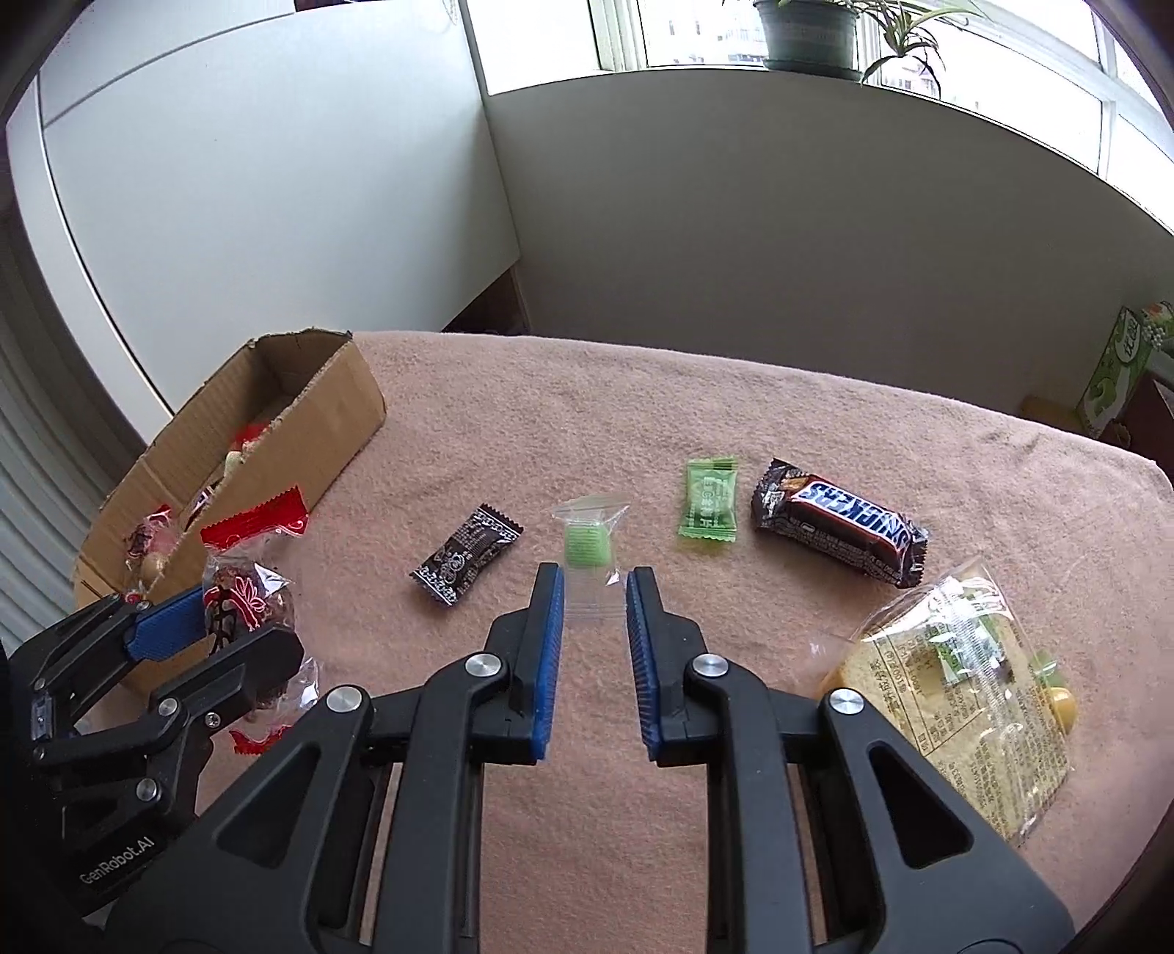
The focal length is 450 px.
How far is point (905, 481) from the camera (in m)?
0.189
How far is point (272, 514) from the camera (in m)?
0.119
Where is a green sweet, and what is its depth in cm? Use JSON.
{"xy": [711, 478], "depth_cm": 20.6}
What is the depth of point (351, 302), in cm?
46.9
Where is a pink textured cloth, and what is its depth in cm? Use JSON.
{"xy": [593, 836], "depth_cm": 11.5}
